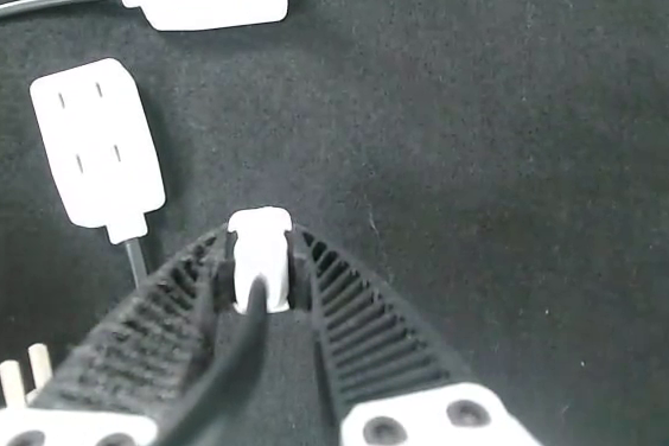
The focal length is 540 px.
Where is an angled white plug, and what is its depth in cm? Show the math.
Location: (88, 108)
Opposite edges: (76, 67), (126, 239)
Apparent size = √((126 − 76)² + (239 − 67)²) = 179 px
Real size ≈ 5.6 cm
Distance = focal length × real size ÷ apparent size = 540 × 5.6 ÷ 179 = 16.9 cm
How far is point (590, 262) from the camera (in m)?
0.178
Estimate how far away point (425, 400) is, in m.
0.079
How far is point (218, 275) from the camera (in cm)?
11.3
